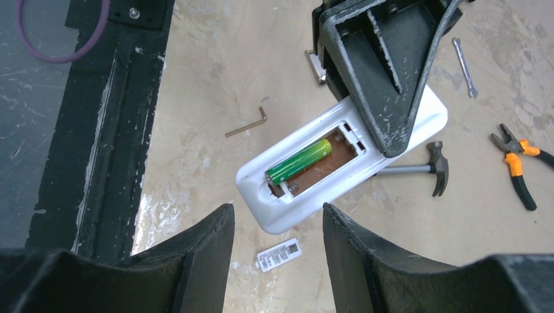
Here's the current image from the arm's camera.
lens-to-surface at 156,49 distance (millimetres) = 381
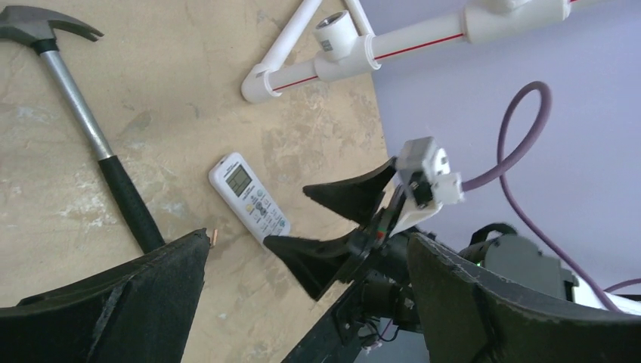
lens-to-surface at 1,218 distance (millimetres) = 222
